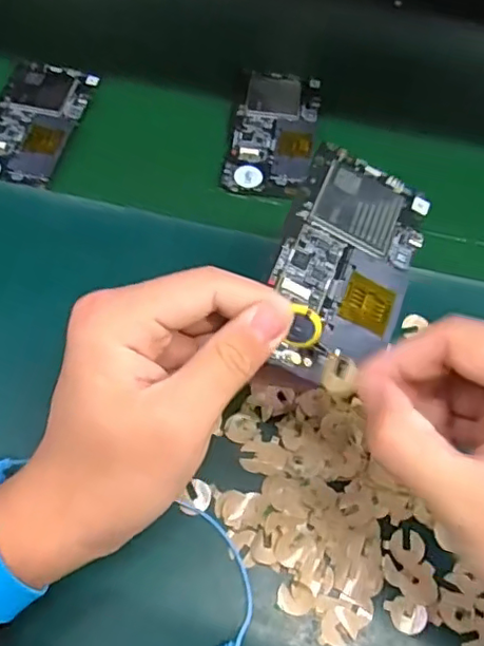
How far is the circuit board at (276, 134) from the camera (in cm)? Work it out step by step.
Edge pixels: (282, 74), (261, 196)
Physical size: about 9.3 cm
Apparent size = sqrt((282 - 261)^2 + (196 - 74)^2) = 124 px
Focal length: about 610 px
Depth = focal length * physical size / apparent size = 610 * 9.3 / 124 = 45.8 cm
